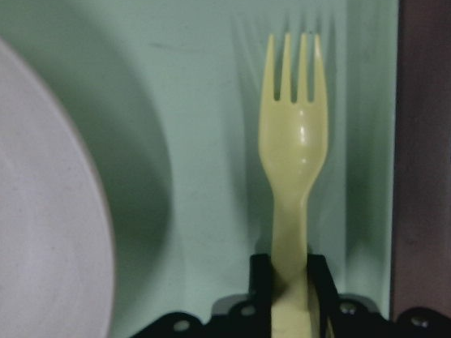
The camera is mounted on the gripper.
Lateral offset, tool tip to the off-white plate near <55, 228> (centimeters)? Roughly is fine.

Left 9 centimeters.

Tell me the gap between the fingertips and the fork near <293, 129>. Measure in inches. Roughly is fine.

3 inches.

